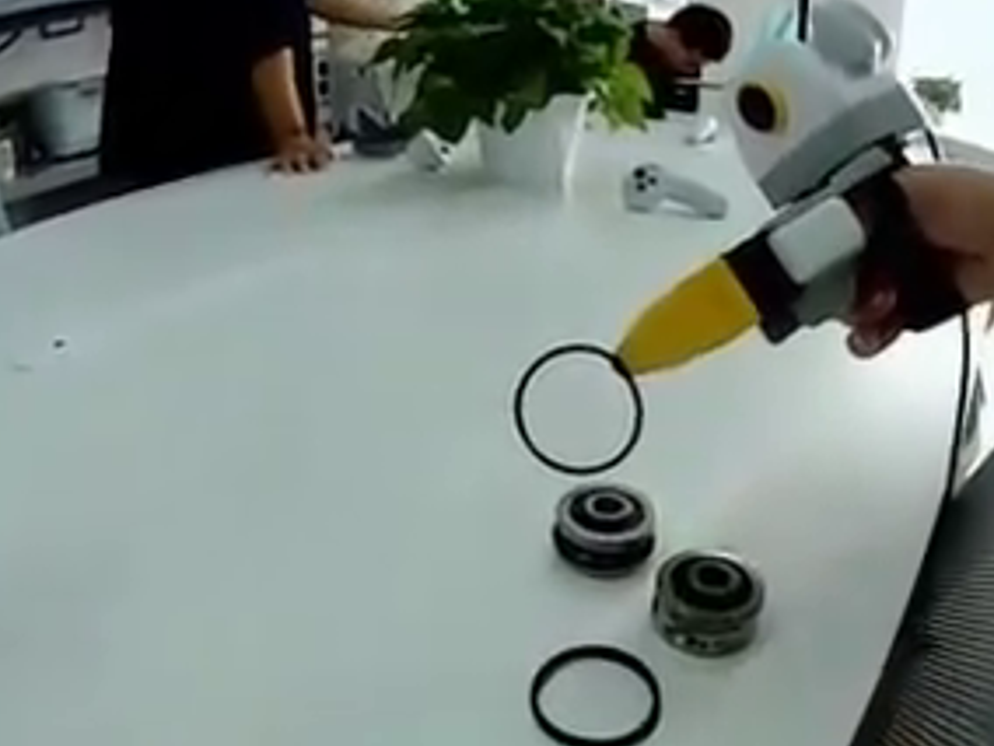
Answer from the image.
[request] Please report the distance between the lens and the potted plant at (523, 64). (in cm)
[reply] 80.4cm
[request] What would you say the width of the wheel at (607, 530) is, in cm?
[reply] 4.1cm
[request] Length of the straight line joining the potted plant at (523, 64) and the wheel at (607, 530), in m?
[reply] 0.722m
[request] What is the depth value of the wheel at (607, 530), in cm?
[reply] 29.5cm
